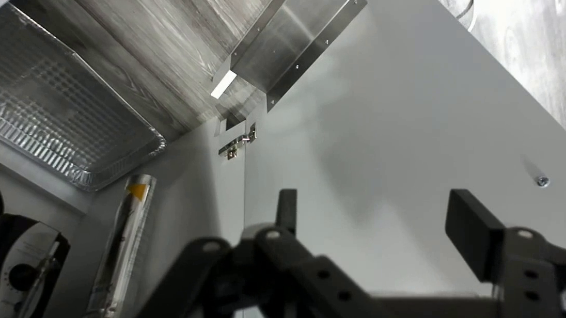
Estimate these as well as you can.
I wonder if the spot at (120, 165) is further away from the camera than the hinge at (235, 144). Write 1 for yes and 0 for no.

1

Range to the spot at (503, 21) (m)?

0.905 m

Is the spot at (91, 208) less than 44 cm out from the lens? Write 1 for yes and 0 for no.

0

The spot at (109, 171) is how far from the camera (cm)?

109.4 cm

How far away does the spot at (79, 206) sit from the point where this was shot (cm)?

104.1 cm

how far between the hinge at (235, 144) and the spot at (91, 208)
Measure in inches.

19.4 in

